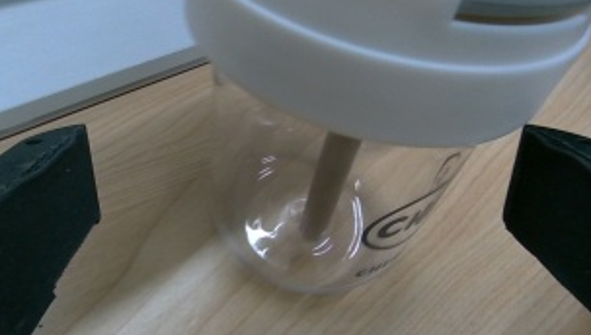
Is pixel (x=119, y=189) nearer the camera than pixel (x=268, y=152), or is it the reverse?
Pixel (x=119, y=189).
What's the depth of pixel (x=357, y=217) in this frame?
About 17.2 cm.
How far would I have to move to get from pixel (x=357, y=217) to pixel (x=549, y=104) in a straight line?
About 16.5 cm.
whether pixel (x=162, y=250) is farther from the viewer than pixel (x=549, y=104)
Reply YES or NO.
NO.
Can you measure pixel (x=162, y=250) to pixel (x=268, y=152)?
About 6.4 cm.
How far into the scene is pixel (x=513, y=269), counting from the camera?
About 17.2 cm.
